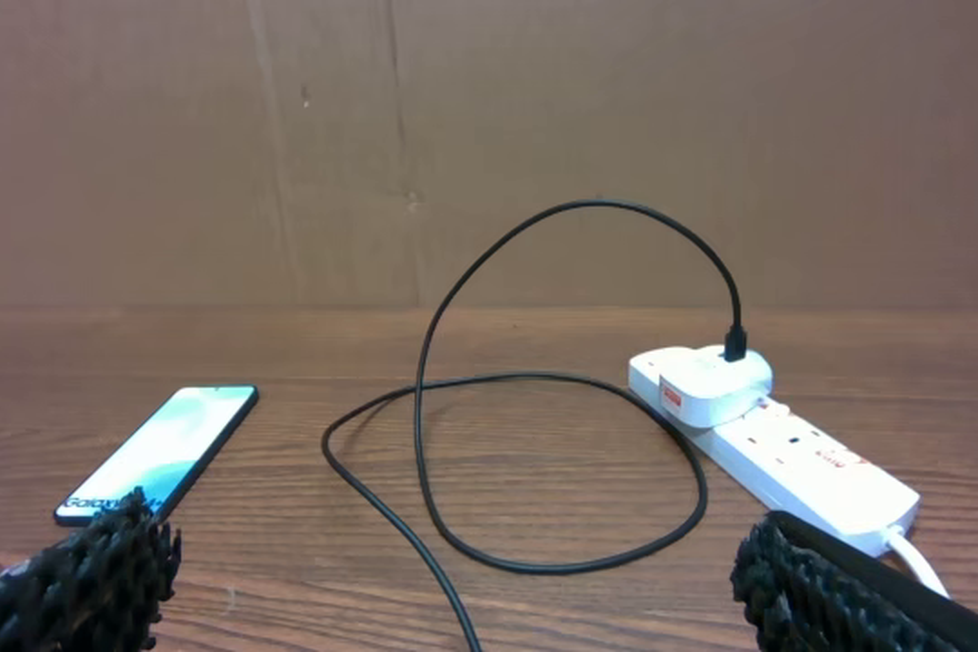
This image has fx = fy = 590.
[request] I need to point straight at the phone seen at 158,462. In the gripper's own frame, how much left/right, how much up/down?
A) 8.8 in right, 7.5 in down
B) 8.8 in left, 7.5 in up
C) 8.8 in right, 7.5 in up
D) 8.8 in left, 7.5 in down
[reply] D)
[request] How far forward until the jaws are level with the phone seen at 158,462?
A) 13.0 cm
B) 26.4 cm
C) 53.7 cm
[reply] B)
